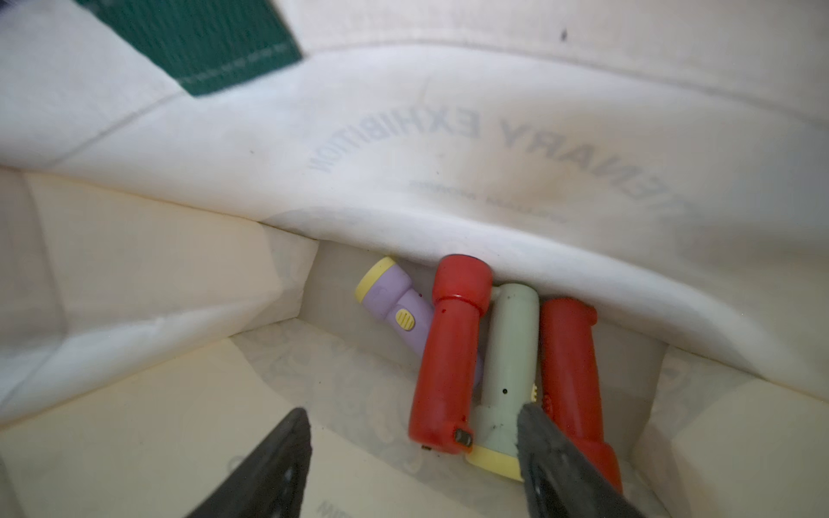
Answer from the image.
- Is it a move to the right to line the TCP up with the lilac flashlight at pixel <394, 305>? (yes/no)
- No
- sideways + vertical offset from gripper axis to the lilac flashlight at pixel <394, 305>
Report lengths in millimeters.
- 16 millimeters left, 49 millimeters down
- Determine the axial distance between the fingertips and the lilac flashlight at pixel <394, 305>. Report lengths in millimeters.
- 130 millimeters
